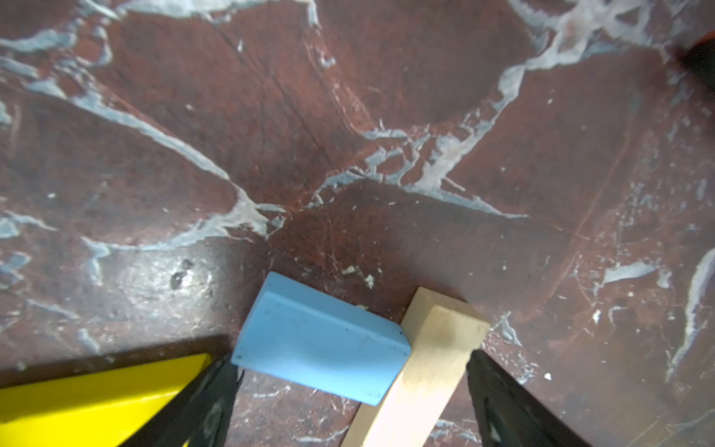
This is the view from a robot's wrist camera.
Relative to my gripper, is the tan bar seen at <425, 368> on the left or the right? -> right
